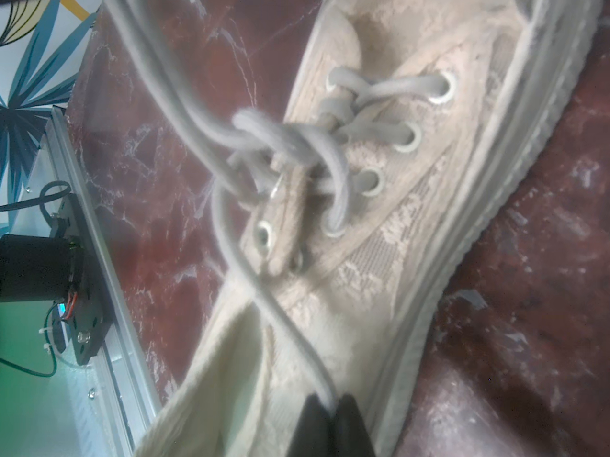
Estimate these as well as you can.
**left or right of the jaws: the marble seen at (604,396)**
right

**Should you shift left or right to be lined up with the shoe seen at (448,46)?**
right

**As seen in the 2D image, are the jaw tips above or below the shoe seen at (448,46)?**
below

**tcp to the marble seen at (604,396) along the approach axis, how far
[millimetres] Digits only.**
7

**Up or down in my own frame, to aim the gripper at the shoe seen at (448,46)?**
up

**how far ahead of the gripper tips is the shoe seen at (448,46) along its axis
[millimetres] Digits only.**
46

